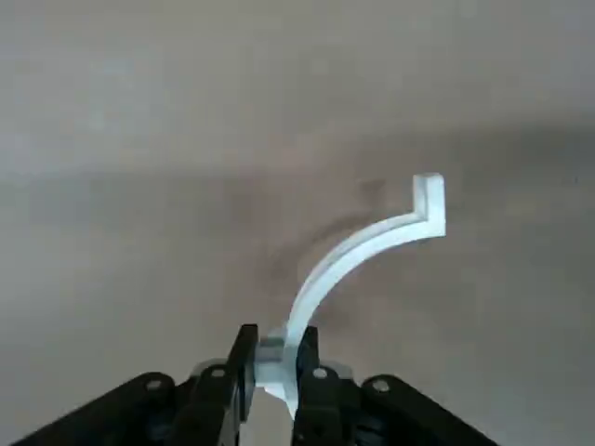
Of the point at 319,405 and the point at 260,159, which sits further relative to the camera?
the point at 260,159

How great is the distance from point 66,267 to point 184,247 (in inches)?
2.56

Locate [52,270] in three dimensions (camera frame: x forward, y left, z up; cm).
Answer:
(18.9, 13.0, -2.3)

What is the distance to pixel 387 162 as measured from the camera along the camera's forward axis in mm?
170

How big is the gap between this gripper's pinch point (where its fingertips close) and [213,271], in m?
0.054

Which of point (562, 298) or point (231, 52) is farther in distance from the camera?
point (562, 298)

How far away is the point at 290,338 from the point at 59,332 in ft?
0.465

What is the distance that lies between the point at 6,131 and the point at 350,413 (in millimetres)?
198

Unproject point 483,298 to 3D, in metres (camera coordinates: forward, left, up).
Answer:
(0.185, -0.095, -0.036)

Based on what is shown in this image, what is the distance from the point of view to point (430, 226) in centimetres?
13.0

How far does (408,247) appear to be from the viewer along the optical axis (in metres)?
0.179

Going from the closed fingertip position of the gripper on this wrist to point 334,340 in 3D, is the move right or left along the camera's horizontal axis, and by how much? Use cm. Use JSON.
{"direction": "right", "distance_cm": 2.7}

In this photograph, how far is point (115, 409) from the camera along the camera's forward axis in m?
0.092

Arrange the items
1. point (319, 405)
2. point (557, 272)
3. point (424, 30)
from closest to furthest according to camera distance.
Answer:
point (319, 405) < point (424, 30) < point (557, 272)

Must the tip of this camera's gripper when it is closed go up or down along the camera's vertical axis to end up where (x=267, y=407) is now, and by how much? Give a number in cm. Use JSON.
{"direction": "down", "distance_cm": 5.1}

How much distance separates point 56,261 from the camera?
187mm

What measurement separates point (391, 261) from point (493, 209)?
5.5cm

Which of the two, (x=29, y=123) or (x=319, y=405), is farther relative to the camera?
(x=29, y=123)

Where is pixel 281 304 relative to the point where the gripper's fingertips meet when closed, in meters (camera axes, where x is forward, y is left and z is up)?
(0.032, 0.001, 0.011)

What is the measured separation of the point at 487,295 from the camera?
184 mm

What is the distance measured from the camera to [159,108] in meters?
0.168

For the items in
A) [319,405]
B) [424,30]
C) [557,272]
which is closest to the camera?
[319,405]

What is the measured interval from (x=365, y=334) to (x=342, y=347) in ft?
0.048

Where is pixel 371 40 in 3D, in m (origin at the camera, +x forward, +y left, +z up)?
(0.159, -0.032, 0.083)

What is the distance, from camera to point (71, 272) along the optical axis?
0.188 m

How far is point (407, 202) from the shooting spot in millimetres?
175

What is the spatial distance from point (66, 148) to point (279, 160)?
4.09 inches
